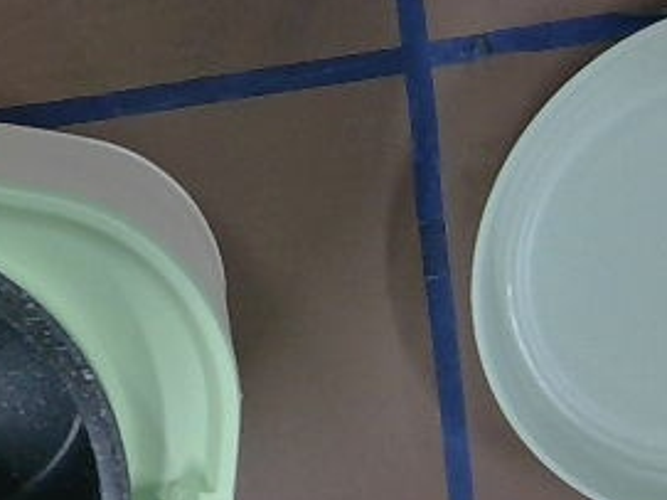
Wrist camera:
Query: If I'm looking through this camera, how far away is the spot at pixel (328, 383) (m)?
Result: 0.457 m
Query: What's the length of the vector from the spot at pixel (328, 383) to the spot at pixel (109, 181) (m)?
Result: 0.168 m
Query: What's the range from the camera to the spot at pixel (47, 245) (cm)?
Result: 25.9 cm
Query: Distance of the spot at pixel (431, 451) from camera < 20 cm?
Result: no
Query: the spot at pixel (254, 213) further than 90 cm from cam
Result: no
